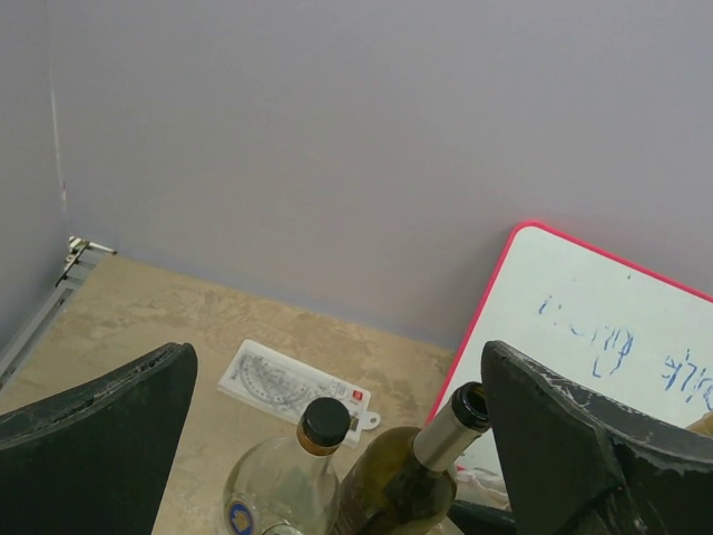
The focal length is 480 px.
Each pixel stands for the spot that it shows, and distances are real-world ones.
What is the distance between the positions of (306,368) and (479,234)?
27.0 centimetres

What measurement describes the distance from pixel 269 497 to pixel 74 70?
18.14 inches

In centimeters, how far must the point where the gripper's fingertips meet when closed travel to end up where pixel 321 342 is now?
50.2

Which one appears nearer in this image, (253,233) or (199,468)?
(199,468)

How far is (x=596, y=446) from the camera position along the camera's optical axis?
7.6cm

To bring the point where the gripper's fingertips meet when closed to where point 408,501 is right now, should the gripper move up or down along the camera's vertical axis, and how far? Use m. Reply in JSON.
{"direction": "down", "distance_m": 0.133}

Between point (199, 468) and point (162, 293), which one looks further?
point (162, 293)

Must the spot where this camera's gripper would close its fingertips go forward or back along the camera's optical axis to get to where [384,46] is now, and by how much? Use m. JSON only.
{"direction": "forward", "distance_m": 0.300}

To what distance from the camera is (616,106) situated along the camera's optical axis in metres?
0.459

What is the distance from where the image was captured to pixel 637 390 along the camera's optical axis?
537 millimetres

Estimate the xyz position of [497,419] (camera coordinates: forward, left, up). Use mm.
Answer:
(131, -39, -42)

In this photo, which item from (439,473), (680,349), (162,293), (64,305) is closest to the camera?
(439,473)

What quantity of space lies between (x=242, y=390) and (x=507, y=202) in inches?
14.68

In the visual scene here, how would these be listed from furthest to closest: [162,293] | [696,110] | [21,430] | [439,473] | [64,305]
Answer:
[162,293] > [64,305] > [696,110] > [439,473] > [21,430]

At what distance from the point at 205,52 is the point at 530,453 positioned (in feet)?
1.572

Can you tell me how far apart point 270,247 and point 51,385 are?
28.1 centimetres

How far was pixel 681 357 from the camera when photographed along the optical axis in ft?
1.751

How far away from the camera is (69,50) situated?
0.481 metres

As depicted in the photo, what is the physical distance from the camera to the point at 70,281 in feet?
1.995

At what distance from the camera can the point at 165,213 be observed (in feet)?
1.971

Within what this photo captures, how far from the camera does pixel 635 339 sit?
1.760ft

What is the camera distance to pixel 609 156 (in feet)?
1.610

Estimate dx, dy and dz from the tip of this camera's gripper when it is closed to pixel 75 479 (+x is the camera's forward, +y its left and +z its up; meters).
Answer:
(-0.062, 0.045, -0.012)

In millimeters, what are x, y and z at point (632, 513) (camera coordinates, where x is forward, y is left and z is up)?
(66, -39, -35)

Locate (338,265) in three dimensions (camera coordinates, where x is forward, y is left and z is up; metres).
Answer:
(0.626, 0.024, 0.002)

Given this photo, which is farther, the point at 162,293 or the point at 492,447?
the point at 162,293

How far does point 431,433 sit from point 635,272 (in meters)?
0.372
